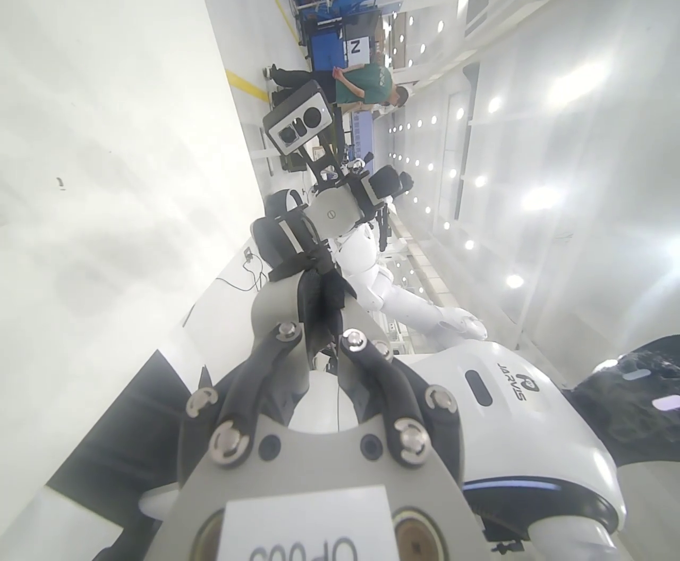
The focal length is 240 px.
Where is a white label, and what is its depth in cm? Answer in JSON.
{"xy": [346, 525], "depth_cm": 4.5}
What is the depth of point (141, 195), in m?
0.322
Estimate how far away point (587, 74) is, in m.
3.241
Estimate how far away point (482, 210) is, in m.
5.173
